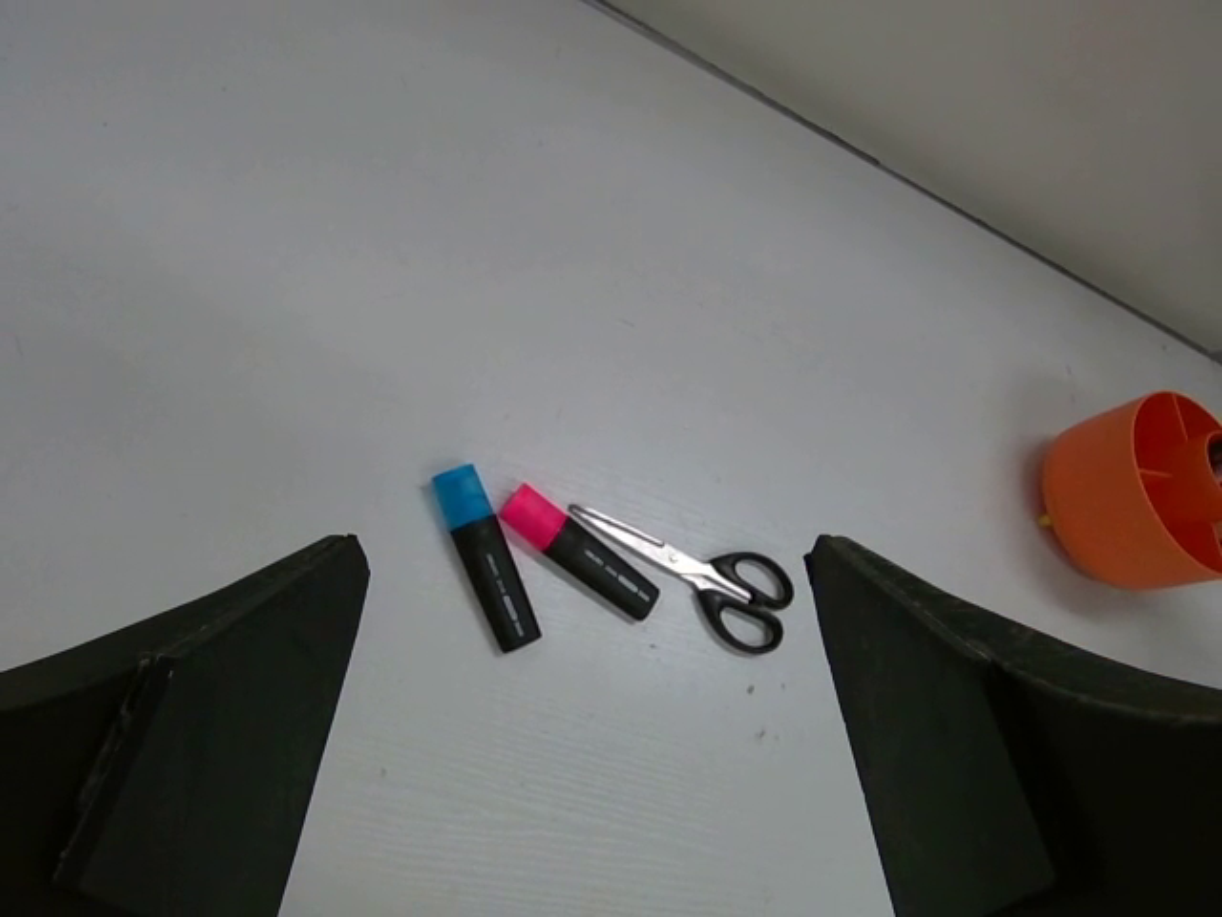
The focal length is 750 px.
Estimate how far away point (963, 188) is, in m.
0.715
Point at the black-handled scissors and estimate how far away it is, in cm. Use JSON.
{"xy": [722, 591], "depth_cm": 46.7}
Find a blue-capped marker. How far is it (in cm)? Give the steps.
Position in the image: (468, 514)
Edges: (451, 471), (521, 645)
Apparent span = sqrt((521 - 451)^2 + (645 - 471)^2) = 188 px
True span ≈ 10.1 cm
Distance from the camera = focal length * true span / apparent span = 750 * 10.1 / 188 = 40.3 cm
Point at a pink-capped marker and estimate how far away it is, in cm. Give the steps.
Position in the image: (548, 530)
Edges: (510, 499), (650, 608)
Apparent span = sqrt((650 - 510)^2 + (608 - 499)^2) = 177 px
True span ≈ 10.3 cm
Distance from the camera = focal length * true span / apparent span = 750 * 10.3 / 177 = 43.6 cm
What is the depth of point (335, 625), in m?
0.134
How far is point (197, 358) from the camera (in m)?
0.390
